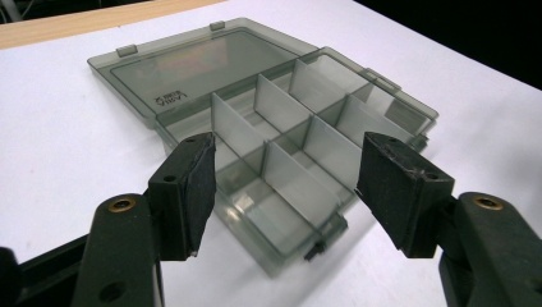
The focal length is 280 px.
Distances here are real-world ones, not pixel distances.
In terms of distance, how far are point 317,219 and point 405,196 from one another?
0.372 feet

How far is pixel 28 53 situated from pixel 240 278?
0.311m

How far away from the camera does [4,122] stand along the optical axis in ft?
0.722

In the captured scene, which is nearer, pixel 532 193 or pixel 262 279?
pixel 262 279

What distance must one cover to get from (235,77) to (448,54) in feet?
1.144

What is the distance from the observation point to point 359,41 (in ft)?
1.343

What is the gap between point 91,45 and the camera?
12.05 inches

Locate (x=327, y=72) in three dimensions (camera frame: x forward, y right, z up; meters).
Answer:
(0.290, 0.059, 0.085)

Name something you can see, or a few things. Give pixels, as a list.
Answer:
- box [288,128]

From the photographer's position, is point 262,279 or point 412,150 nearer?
point 412,150

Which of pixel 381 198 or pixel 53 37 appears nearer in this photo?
pixel 381 198

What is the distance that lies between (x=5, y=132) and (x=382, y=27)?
0.501 meters

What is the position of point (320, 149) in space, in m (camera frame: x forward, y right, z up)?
(0.224, 0.040, 0.004)

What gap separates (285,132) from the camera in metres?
0.199

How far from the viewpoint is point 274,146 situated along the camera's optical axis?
0.608 ft

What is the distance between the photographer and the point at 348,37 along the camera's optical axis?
412 mm

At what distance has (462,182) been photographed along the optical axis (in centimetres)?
25.1

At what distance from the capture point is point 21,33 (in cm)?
30.4
